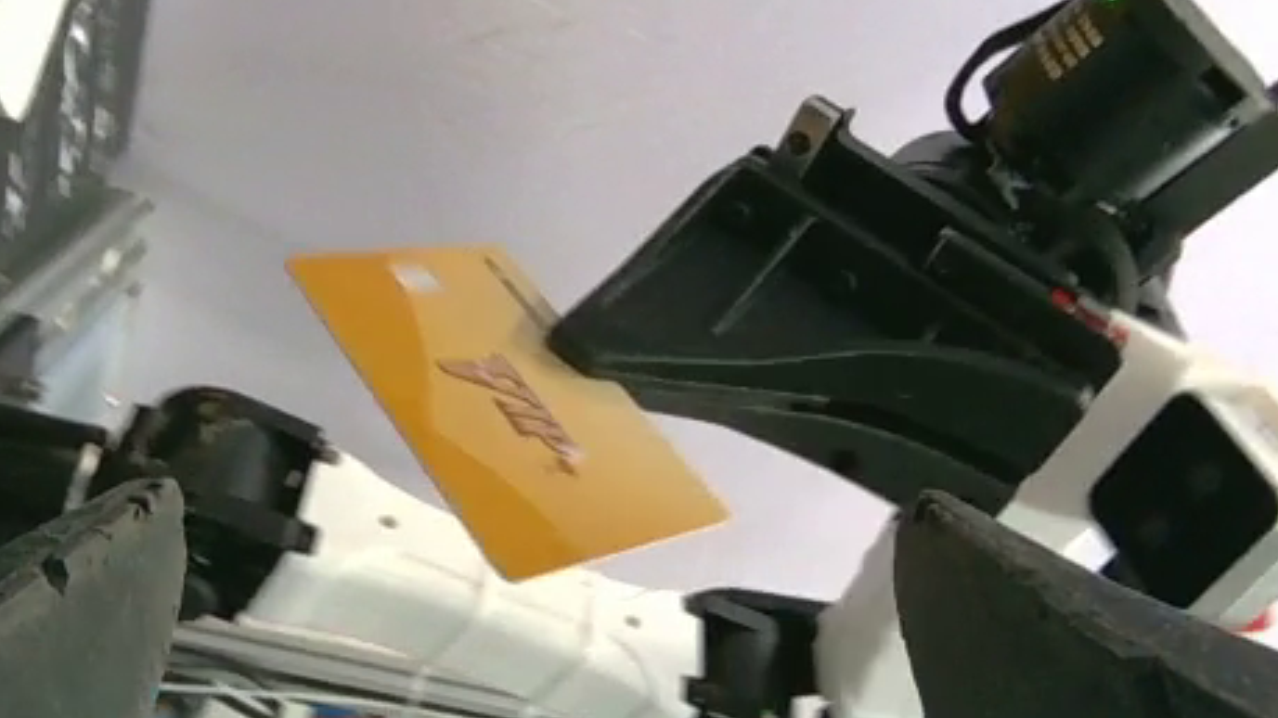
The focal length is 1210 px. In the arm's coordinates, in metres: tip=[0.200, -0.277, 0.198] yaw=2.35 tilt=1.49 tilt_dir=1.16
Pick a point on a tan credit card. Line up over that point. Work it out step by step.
Tan credit card: pixel (569, 485)
Going straight down, the gripper lands: left of the picture
Offset right in the picture ≈ -0.034 m (as if seen from straight overhead; perspective puts the point's pixel right of the landing spot)
Offset up in the picture ≈ -0.057 m
Picture right, in the arm's axes = (cos(yaw), sin(yaw)) = (cos(2.35), sin(2.35)) = (-0.703, 0.711)
Picture up, in the arm's axes = (-sin(yaw), cos(yaw)) = (-0.711, -0.703)
Move = offset right * picture right + offset up * picture up = -0.034 * (-0.703, 0.711) + (-0.057) * (-0.711, -0.703) = (0.064, 0.016) m
Goal = tip + move = (0.200, -0.277) + (0.064, 0.016) = (0.264, -0.261) m
Distance to move = sqrt(0.064^2 + 0.016^2) = 0.066 m
Already lined up (within 0.02 m)? 0.066 >= 0.02, so no
